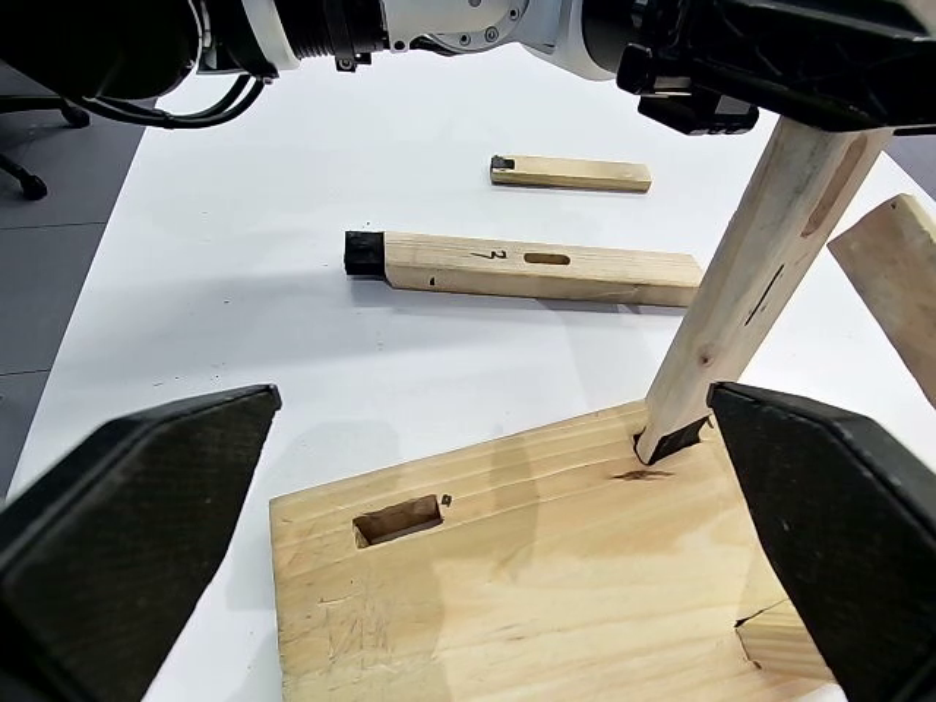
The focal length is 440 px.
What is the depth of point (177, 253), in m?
0.30
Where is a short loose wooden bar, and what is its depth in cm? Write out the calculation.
Pixel: (571, 173)
Opposite edges: (490, 170), (650, 178)
Size in pixels = √((650 − 490)² + (178 − 170)²) = 160 px
True size ≈ 13.5 cm
Distance from the camera = focal length × true size ÷ size in pixels = 440 × 13.5 ÷ 160 = 37.1 cm
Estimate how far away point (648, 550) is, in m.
0.19
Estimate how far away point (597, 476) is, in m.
0.21
